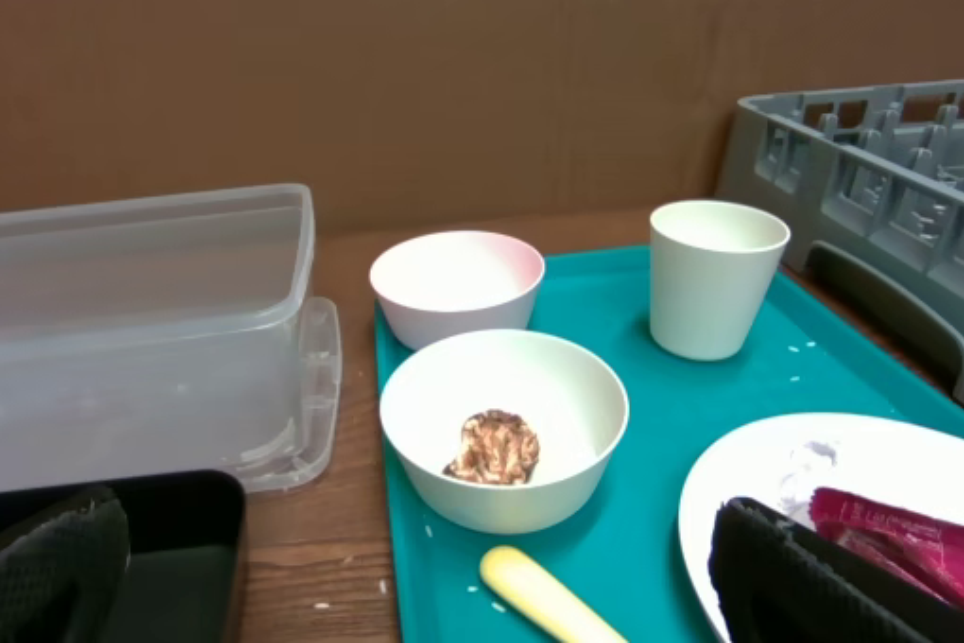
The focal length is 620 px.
Question: Say whether the small white cup at [711, 292] is less than 6 inches from the pincer tips. (Y/N)
Answer: N

Question: Say whether the red-and-white wrapper is less than 20 inches from the pincer tips. (Y/N)
Answer: Y

Question: Say whether the glossy teal tray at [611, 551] is less than 5.2 inches from the pincer tips. (Y/N)
Answer: N

Question: Say whether the round white plate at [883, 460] is less than 24 inches from the pincer tips. (Y/N)
Answer: Y

Question: Say whether the pale pink bowl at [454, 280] is less than 21 inches from the pincer tips. (Y/N)
Answer: Y

